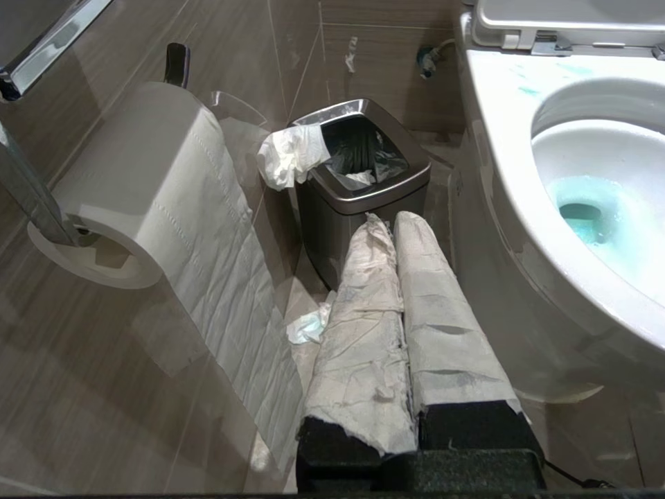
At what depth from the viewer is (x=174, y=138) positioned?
24.3 centimetres

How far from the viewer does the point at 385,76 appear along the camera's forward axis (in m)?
1.094

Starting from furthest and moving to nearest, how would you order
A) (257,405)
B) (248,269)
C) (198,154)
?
(257,405) > (248,269) > (198,154)

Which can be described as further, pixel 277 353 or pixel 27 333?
pixel 277 353

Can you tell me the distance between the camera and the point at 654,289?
0.560 meters

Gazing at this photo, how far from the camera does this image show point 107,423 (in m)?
0.353

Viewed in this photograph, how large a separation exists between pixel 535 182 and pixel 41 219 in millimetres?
454

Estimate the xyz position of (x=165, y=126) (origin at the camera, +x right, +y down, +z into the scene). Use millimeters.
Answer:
(-88, -65, 242)

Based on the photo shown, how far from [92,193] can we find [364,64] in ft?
3.204

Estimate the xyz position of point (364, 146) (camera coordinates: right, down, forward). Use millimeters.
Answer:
(55, -184, 807)

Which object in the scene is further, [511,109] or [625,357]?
[511,109]

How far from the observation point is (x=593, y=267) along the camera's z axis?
414 mm

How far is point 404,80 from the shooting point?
109.3cm

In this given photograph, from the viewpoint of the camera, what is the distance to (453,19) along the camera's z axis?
685 millimetres

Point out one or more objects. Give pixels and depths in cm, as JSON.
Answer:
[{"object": "toilet paper roll", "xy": [133, 181], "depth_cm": 22.3}]

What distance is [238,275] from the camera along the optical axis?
333 mm

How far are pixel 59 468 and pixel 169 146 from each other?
233 mm

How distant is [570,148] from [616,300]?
0.345 m
